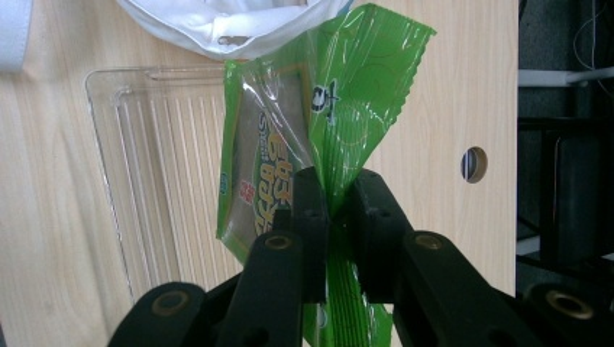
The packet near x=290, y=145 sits 106 millimetres from the camera.
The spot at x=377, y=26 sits 70 millimetres from the camera.
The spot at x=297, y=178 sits 92 millimetres from the camera.
